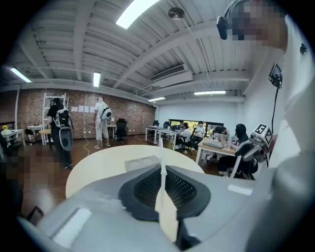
- Which is the more distant of the spot at <104, 142> and the spot at <177, 192>? Answer in a sentence.
- Comparing the spot at <104, 142> with the spot at <177, 192>, the object at greater depth is the spot at <104, 142>.
- Say the depth of the spot at <183, 105>. Measure in m. Answer in a sentence.
- The range from the camera to the spot at <183, 105> is 4.14 m.
- Tell me how far into the scene the spot at <120, 90> sits, measured from the camera. Measure in m. Answer in a sentence.
- From the look of it, the spot at <120, 90> is 3.36 m from the camera.
- What depth does the camera see the spot at <220, 87> at in m? Answer in a sentence.
- The spot at <220, 87> appears at a camera distance of 2.44 m.
- The spot at <189, 142> vs the spot at <187, 177>: is the first one farther from the camera? (Y/N)
- Y
- What is the direct line distance between the spot at <187, 177> and the spot at <189, 142> in m? Answer in a sentence.
- The distance from the spot at <187, 177> to the spot at <189, 142> is 2.60 m.
